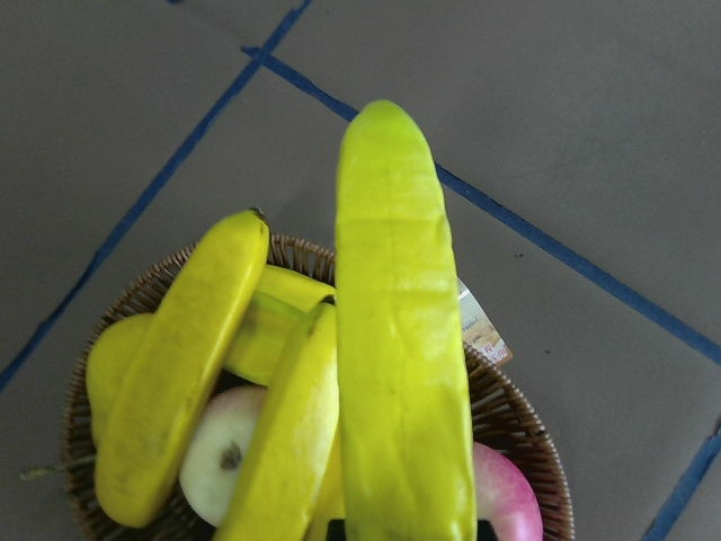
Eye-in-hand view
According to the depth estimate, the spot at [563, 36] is 0.374 m from the camera.
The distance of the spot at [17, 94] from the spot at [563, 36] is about 0.428 m.
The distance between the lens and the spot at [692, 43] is 0.362 m.
